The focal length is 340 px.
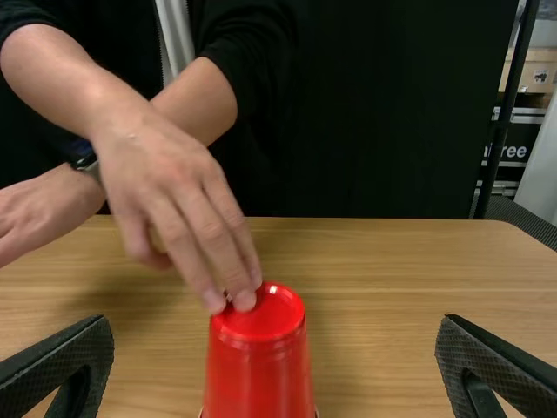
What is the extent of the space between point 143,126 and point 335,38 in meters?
0.545

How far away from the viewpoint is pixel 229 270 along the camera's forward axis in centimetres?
22.2

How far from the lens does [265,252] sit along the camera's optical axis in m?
0.518

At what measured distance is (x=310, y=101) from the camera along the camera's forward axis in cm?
69.4

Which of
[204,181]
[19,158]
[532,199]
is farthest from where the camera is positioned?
[532,199]

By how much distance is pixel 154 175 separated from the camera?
0.761 feet

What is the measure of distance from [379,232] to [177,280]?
0.346m

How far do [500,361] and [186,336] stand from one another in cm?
33.5

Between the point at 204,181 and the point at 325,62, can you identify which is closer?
the point at 204,181

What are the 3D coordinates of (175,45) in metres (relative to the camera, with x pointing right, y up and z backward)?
(-0.153, 0.259, -0.526)

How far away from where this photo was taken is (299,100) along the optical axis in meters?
0.687

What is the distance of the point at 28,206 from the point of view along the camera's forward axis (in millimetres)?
293

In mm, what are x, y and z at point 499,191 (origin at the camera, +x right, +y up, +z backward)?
(1356, 116, -1998)

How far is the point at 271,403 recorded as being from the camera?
20.7cm

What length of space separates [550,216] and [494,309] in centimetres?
183.9

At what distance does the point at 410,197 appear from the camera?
0.832m

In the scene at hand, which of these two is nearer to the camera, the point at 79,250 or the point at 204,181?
the point at 204,181

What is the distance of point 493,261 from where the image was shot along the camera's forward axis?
501 millimetres

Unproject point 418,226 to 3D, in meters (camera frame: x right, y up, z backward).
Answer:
(0.264, -0.030, -0.613)

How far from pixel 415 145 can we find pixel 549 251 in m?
0.348

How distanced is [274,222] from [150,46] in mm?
363

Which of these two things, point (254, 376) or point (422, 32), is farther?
point (422, 32)

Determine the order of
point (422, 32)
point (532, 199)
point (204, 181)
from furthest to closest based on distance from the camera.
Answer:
point (532, 199) → point (422, 32) → point (204, 181)
